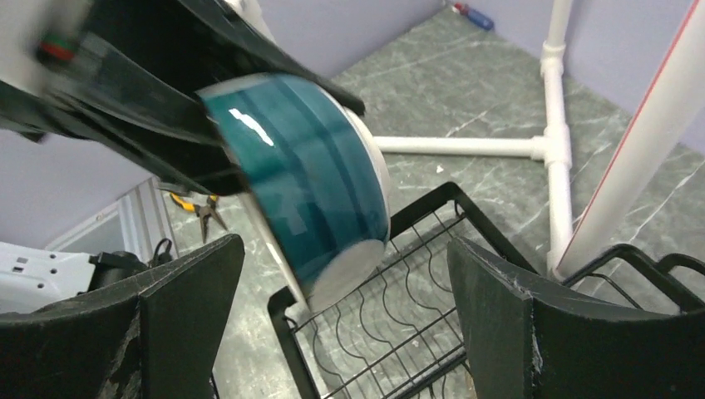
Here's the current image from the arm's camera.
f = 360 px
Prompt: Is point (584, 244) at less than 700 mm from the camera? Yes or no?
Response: Yes

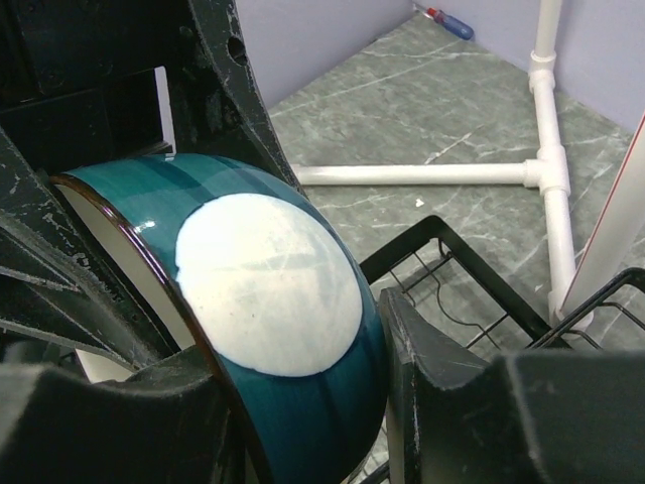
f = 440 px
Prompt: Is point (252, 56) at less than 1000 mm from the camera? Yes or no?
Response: Yes

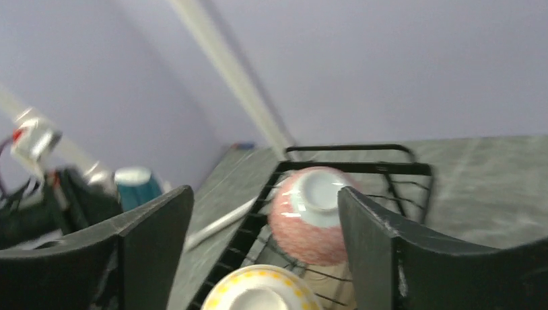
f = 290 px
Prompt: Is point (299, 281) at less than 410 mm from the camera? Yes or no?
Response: Yes

